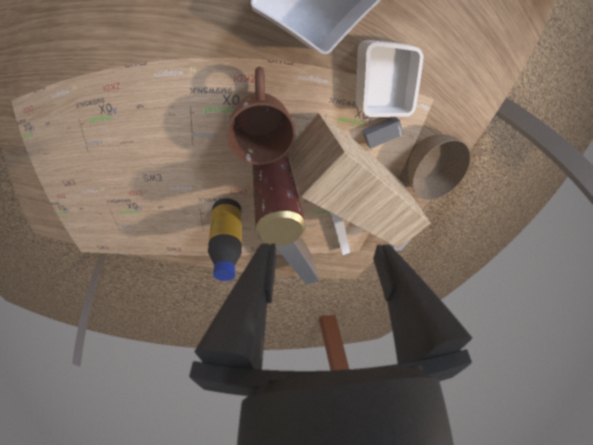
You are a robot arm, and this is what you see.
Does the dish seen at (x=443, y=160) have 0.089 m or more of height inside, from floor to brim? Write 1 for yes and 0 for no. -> 0
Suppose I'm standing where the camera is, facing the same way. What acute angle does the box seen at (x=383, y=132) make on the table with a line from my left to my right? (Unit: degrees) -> ~26°
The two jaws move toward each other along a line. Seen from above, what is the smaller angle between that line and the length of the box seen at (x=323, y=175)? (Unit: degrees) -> ~38°
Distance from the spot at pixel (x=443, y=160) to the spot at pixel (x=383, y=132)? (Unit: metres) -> ~0.169 m
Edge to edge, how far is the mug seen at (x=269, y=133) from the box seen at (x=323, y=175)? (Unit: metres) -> ~0.025 m
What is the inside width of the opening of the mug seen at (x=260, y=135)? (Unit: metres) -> ~0.069 m
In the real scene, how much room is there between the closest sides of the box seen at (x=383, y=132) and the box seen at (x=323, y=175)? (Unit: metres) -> ~0.007 m
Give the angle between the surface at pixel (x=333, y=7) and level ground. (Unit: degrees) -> ~0°
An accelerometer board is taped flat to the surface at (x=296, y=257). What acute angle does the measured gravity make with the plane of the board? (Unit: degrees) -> ~89°
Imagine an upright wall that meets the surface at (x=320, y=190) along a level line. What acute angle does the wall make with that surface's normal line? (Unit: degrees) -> ~0°
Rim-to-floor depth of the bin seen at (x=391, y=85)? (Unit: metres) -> ~0.022 m
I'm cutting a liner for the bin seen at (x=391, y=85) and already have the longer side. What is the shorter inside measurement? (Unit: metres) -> ~0.070 m
